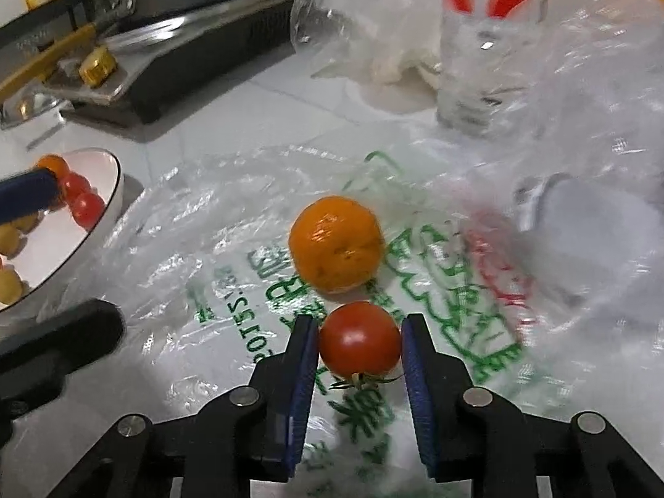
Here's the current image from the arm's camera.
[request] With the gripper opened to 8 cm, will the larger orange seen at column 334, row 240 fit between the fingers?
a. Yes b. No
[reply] a.
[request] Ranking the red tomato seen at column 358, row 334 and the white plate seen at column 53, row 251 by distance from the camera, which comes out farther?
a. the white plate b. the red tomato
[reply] a.
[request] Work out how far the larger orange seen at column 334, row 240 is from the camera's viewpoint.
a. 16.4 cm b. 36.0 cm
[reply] a.
